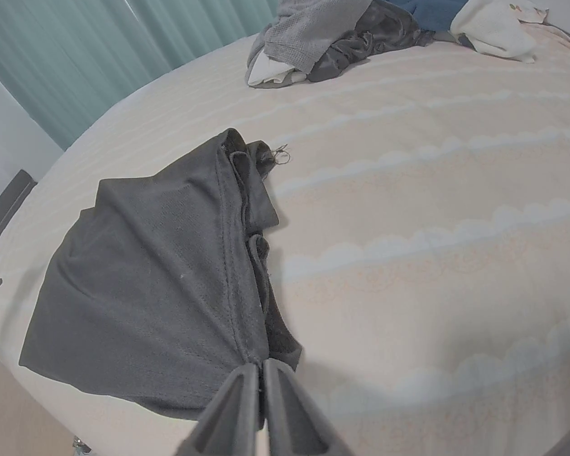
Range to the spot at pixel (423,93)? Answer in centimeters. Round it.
Approximately 23 cm.

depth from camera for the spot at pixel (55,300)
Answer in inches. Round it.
Somewhere near 6 in.

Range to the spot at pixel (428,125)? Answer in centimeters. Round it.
Roughly 19 cm.

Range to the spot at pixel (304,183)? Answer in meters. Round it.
Maybe 0.19 m.

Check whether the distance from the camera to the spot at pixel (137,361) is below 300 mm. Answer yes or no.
Yes.

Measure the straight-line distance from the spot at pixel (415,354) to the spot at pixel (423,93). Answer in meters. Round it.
roughly 0.26 m

